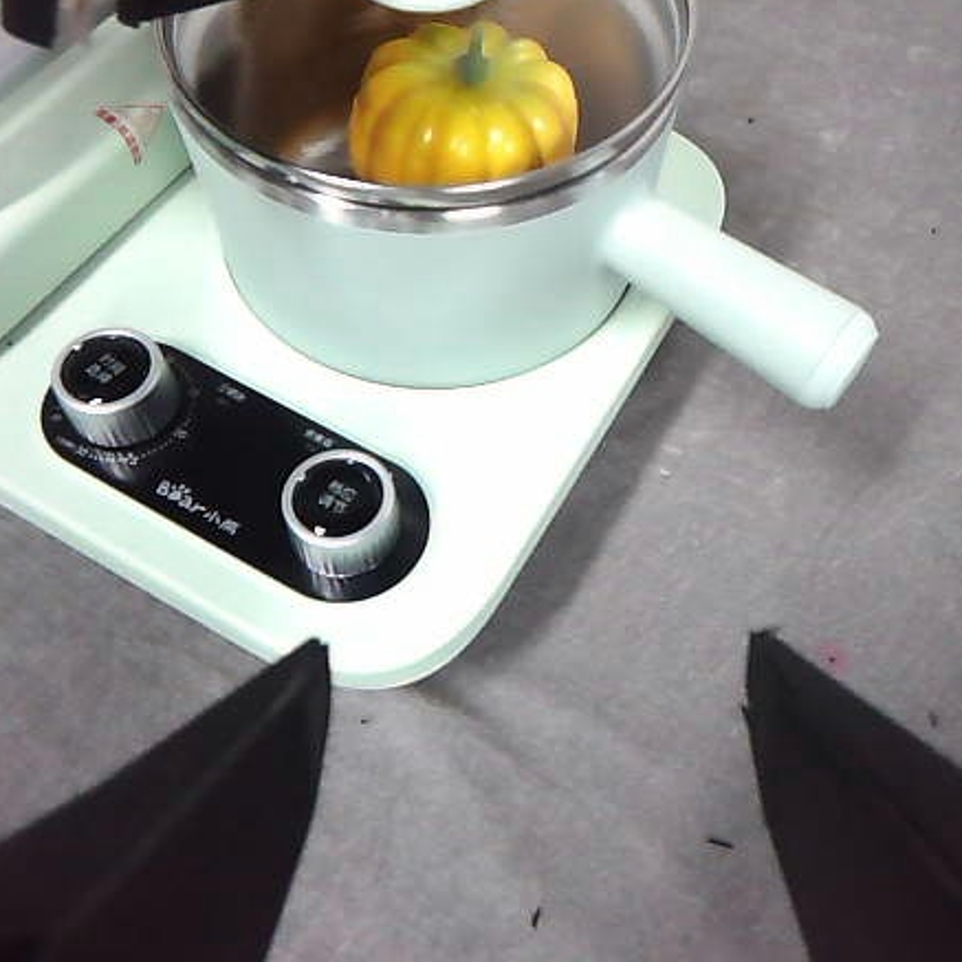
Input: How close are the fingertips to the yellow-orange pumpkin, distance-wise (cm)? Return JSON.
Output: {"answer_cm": 25.0}
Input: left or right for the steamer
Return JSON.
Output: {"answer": "left"}
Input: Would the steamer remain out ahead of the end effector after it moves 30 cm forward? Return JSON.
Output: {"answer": false}
